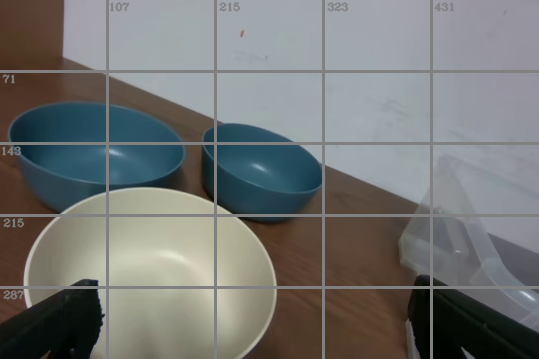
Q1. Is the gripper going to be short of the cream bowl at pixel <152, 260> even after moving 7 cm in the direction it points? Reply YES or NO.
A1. YES

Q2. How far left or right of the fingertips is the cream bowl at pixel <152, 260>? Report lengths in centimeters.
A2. left by 8.7 cm

